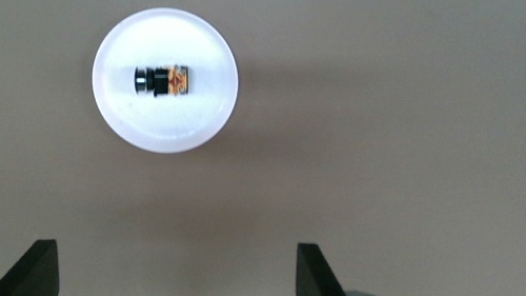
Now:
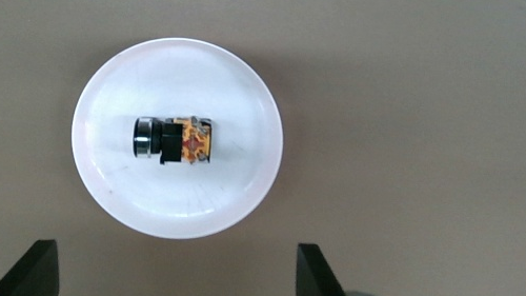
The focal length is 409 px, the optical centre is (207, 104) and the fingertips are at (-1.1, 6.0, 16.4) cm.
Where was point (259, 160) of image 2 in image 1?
[223, 94]
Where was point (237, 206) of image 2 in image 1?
[209, 128]
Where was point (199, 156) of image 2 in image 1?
[180, 90]
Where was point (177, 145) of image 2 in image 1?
[164, 83]
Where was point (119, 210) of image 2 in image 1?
[128, 134]
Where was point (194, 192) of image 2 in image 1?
[179, 119]
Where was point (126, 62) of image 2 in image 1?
[127, 28]
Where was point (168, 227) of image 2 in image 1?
[163, 145]
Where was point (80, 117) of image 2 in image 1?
[97, 69]
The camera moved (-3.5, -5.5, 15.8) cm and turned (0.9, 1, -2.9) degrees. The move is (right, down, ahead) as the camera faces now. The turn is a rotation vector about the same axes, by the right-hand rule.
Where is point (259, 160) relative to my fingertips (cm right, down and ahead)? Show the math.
Match in image 1: (223, 94)
Lens distortion: small
With the camera's turn undone = (223, 94) rotated by (-0.9, -1, 2.9) degrees = (216, 101)
Parallax in y = 101 − 160 = -59 px
Pixels from centre = 101 − 104 = -3 px
Depth = (focal length × move down − pixels from centre × move ahead) ÷ parallax = (409 × (-5.5) − (-3) × 15.8) ÷ (-59) = (-2249.5 − (-47.4)) ÷ (-59) = -2202.1 ÷ (-59) = 37.3 cm
Right of the camera = (x − centre x) × depth ÷ focal length = (259 − 207) × 37.3 ÷ 409 = 4.7 cm
Down from the camera = (y − centre y) × depth ÷ focal length = (160 − 104) × 37.3 ÷ 409 = 5.1 cm
Offset = (right, down, depth) − fingertips = (4.7, 5.1, 37.3) − (-1.1, 6.0, 16.4) = (5.8, -0.9, 20.9) cm
Between the fingers? no
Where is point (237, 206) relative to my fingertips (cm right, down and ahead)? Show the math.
Match in image 1: (209, 128)
Lens distortion: small
With the camera's turn undone = (209, 128) rotated by (-0.9, -1, 2.9) degrees = (200, 134)
Parallax in y = 134 − 206 = -72 px
Pixels from centre = 134 − 104 = 30 px
Depth = (focal length × move down − pixels from centre × move ahead) ÷ parallax = (409 × (-5.5) − 30 × 15.8) ÷ (-72) = (-2249.5 − 474) ÷ (-72) = -2723.5 ÷ (-72) = 37.8 cm
Right of the camera = (x − centre x) × depth ÷ focal length = (237 − 207) × 37.8 ÷ 409 = 2.8 cm
Down from the camera = (y − centre y) × depth ÷ focal length = (206 − 104) × 37.8 ÷ 409 = 9.4 cm
Offset = (right, down, depth) − fingertips = (2.8, 9.4, 37.8) − (-1.1, 6.0, 16.4) = (3.9, 3.4, 21.4) cm
Between the fingers? no
